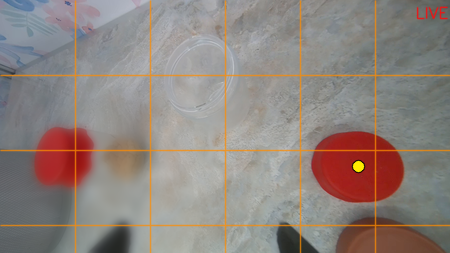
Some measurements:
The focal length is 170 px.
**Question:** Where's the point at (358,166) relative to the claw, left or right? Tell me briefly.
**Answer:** The answer is right.

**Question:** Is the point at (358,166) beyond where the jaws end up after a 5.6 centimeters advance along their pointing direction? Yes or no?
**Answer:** yes

